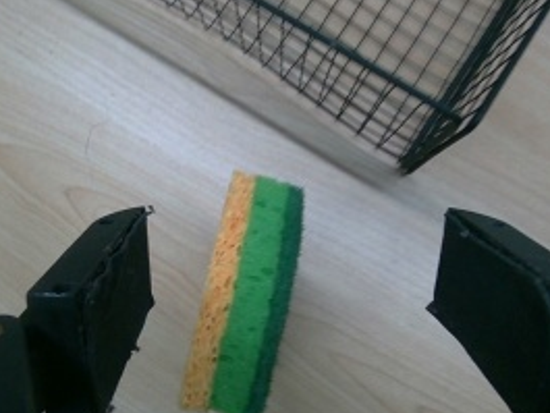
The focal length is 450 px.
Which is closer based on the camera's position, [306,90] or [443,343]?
[443,343]

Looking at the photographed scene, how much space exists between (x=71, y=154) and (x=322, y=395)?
0.184 m

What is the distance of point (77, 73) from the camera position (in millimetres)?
251

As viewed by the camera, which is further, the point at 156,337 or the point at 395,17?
the point at 395,17

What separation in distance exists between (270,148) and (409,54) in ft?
0.308

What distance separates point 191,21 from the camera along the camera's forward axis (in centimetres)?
25.8

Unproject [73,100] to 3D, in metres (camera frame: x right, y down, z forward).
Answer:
(-0.114, -0.060, 0.249)

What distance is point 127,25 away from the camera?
0.257 m

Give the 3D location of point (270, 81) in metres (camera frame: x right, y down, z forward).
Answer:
(-0.003, -0.070, 0.252)

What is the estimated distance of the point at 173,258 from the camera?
0.236 m

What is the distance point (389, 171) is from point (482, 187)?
1.95 inches

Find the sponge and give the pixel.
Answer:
[245,301]

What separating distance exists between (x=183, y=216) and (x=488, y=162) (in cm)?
16.5

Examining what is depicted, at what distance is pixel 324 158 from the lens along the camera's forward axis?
0.245 metres

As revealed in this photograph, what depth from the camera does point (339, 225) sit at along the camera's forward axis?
240 mm

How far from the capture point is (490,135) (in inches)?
9.76

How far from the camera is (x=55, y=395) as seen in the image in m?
0.070
